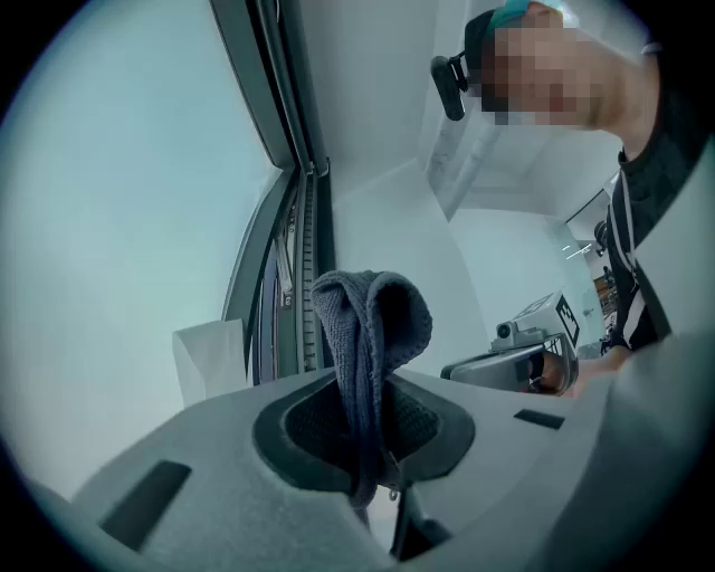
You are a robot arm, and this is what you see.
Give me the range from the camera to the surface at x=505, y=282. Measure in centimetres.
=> About 131.5 cm.
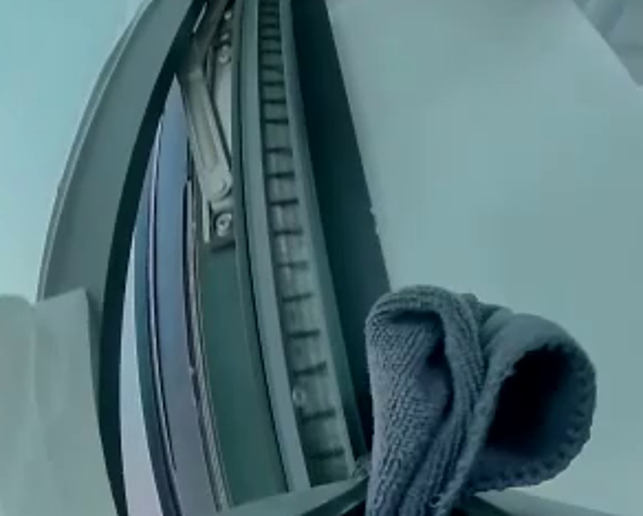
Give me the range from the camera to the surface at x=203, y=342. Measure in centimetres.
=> About 17.0 cm.
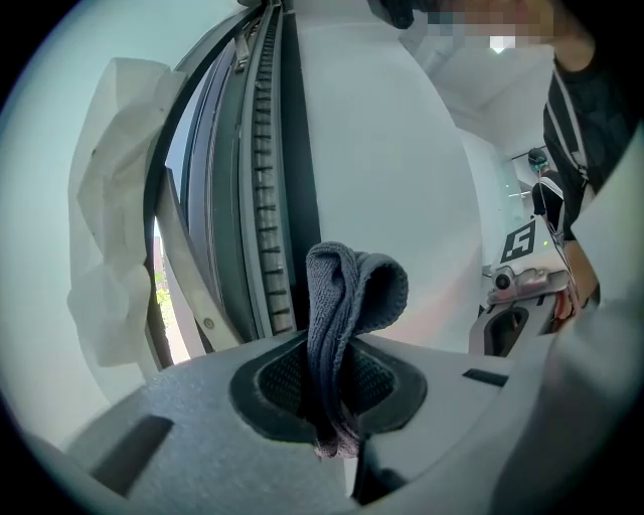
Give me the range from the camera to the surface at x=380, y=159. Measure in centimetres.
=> About 15.5 cm.
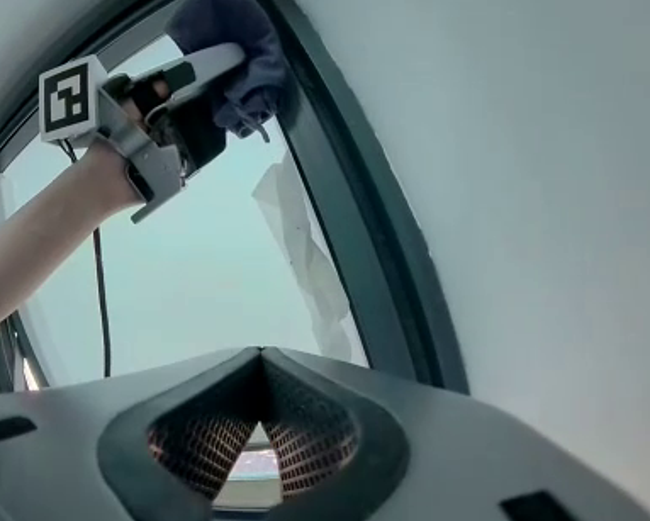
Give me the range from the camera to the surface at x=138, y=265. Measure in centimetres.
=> About 37.7 cm.
